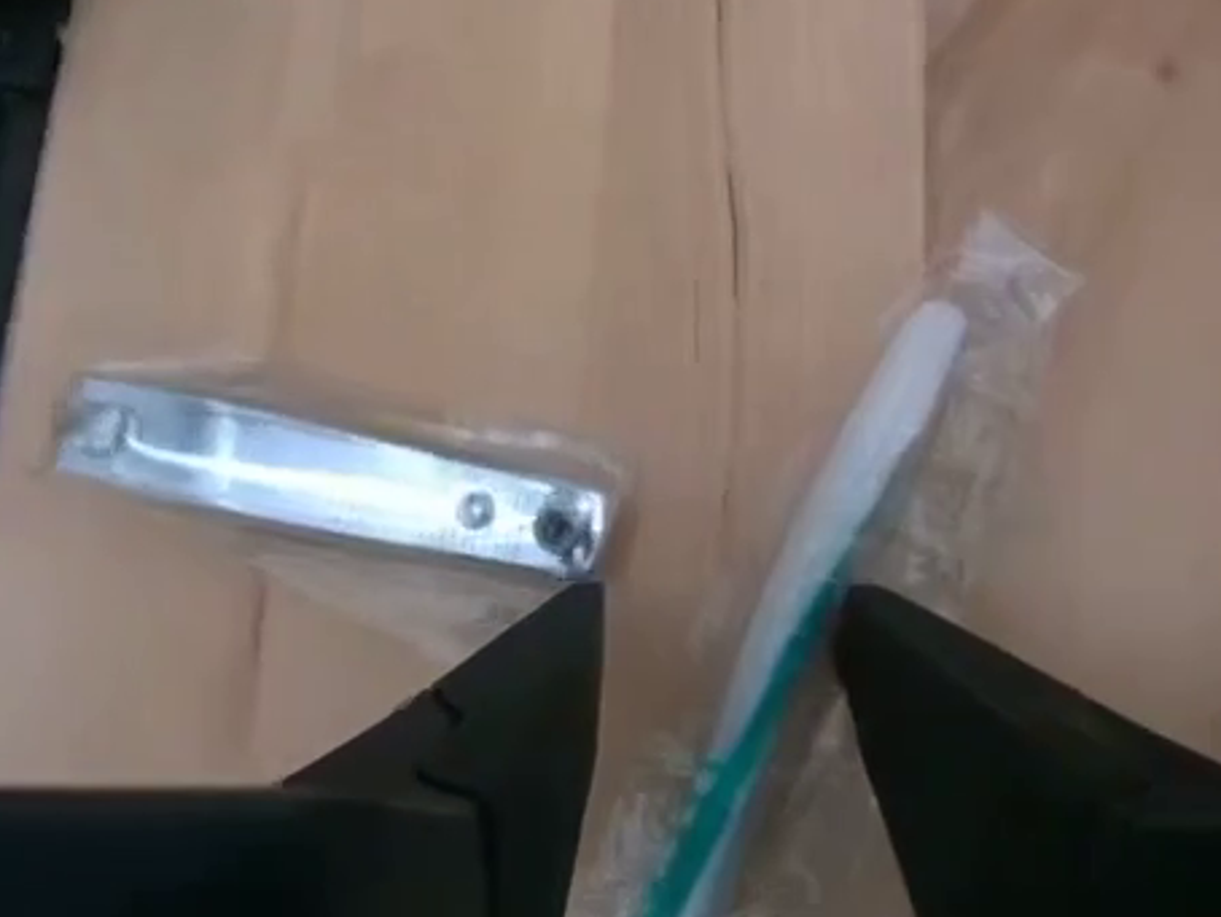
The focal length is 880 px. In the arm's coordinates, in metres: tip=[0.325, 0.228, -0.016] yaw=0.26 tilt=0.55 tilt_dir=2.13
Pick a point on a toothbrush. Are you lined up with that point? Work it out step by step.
Toothbrush: pixel (888, 420)
Where the gripper would land: (746, 615)
Offset right in the picture ~ 0.017 m
Offset up in the picture ~ 0.021 m
Picture right, in the arm's axes = (cos(yaw), sin(yaw)) = (cos(0.26), sin(0.26)) = (0.966, 0.257)
Picture up, in the arm's axes = (-sin(yaw), cos(yaw)) = (-0.257, 0.966)
Move = offset right * picture right + offset up * picture up = 0.017 * (0.966, 0.257) + 0.021 * (-0.257, 0.966) = (0.011, 0.025) m
Target = tip + move = (0.325, 0.228) + (0.011, 0.025) = (0.336, 0.253) m
Distance to move = sqrt(0.011**2 + 0.025**2) = 0.027 m
Lined up (within 0.02 m)? 0.027 >= 0.02, so no
